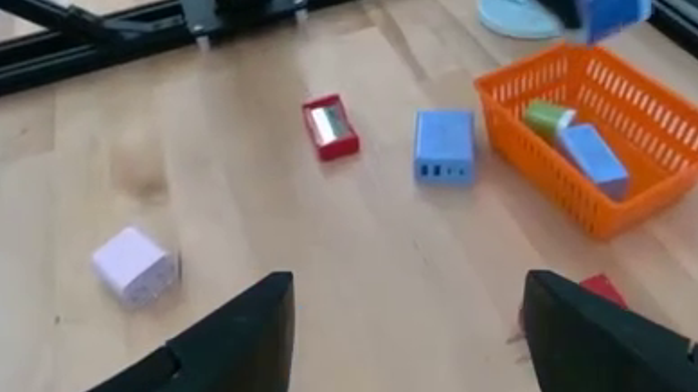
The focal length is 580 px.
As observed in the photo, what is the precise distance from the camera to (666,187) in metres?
0.37

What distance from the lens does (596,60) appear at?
0.46 meters

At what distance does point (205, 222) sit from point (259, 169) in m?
0.06

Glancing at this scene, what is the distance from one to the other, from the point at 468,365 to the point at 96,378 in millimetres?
235

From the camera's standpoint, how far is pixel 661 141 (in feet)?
1.41

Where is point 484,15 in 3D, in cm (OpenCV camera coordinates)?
(13.8, -18.3, 59.0)

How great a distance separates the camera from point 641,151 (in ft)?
1.47

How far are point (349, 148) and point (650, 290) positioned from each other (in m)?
0.24

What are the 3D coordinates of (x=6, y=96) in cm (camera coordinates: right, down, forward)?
(-34.6, -10.1, 59.5)

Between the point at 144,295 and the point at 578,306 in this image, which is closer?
the point at 578,306

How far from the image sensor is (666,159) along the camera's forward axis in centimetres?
43.2

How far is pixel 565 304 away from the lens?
0.287ft

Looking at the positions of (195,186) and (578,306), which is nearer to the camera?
(578,306)

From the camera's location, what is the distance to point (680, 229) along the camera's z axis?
0.40 m

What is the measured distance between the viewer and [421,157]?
43.8cm

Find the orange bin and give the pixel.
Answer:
[607, 133]

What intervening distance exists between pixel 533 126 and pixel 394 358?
0.21 meters

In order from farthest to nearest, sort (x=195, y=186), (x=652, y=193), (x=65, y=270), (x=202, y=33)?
(x=202, y=33)
(x=195, y=186)
(x=65, y=270)
(x=652, y=193)
